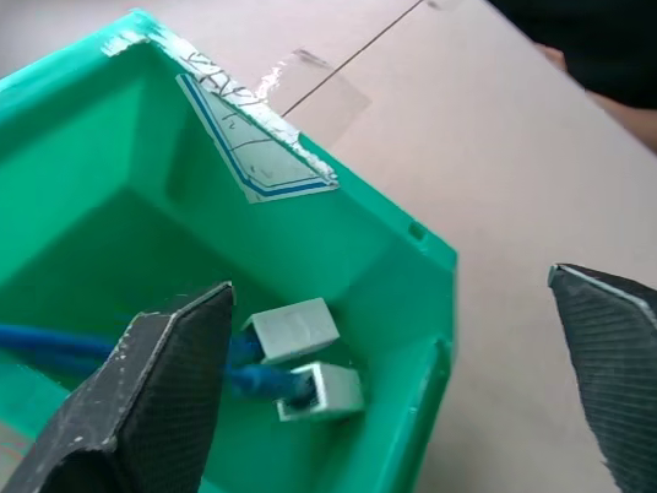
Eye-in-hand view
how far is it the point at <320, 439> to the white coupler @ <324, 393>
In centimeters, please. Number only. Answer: 2.7
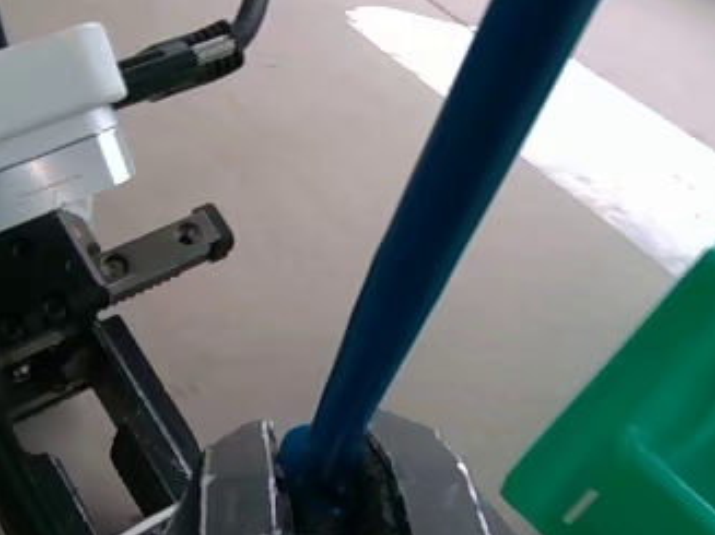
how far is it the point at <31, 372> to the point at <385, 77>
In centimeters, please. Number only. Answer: 22.4
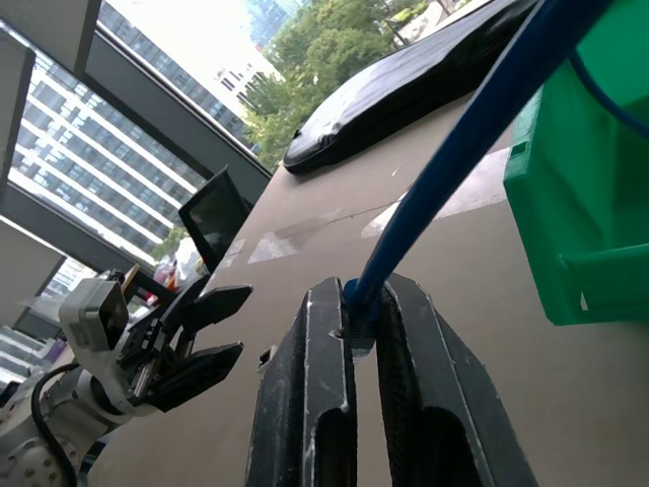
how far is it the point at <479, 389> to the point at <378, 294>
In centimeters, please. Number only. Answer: 2.6
